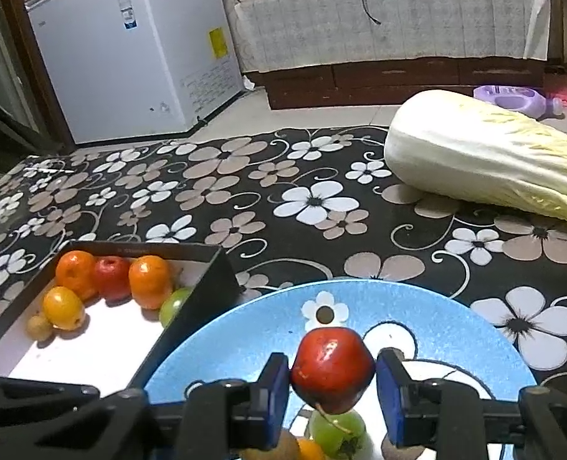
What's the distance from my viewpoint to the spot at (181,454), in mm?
69 millimeters

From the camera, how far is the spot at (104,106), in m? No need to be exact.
2.09 meters

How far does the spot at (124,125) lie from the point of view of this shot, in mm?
2102 millimeters

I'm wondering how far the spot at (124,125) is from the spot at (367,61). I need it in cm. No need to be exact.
117 centimeters

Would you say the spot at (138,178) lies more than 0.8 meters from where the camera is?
No

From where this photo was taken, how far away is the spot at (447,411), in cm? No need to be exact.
8 centimeters

